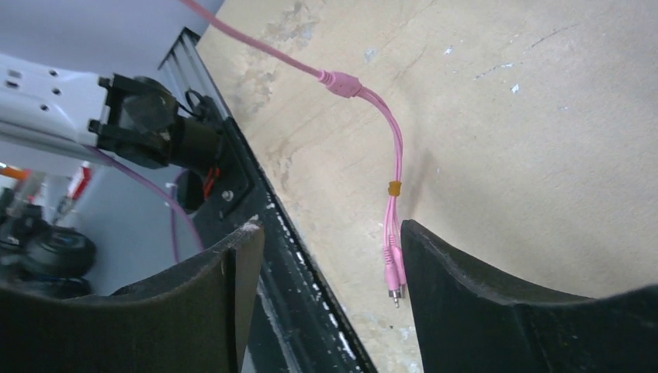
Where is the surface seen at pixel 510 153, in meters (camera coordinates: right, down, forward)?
(0.130, -0.029, 0.250)

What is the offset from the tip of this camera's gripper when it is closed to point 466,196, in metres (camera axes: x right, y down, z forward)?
(0.104, -0.012, 0.113)

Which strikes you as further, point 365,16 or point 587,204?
point 365,16

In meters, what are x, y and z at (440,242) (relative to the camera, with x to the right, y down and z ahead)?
(0.035, 0.017, 0.113)

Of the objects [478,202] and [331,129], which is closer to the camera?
[478,202]

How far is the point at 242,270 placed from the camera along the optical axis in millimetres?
117

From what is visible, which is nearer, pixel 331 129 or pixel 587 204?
pixel 587 204

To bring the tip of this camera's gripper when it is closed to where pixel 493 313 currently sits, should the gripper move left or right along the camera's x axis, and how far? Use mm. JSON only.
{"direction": "right", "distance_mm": 32}

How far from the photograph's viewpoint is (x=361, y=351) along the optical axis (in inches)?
11.36

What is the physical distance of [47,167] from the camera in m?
0.865

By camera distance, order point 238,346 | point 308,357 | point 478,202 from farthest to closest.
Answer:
point 308,357 > point 478,202 > point 238,346

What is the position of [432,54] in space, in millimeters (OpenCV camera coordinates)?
(89, -126, 306)

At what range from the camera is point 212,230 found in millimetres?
434

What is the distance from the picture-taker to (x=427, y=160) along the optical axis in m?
0.288

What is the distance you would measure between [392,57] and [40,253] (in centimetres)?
64.1

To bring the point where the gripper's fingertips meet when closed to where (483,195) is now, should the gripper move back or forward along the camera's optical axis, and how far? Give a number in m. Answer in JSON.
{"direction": "forward", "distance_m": 0.106}

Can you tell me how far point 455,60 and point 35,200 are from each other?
1.467m

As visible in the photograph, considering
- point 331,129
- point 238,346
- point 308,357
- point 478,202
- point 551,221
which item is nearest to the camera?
point 238,346

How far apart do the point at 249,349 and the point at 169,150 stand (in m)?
0.240

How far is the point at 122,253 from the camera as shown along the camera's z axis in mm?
568

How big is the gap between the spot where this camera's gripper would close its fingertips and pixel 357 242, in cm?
16.7

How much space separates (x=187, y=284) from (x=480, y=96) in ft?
0.870

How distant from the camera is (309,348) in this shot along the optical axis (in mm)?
314

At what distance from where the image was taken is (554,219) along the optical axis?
225 millimetres

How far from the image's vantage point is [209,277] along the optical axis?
0.287 ft

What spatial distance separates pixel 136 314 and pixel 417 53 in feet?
1.048

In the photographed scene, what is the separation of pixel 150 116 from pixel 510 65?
34.7 cm
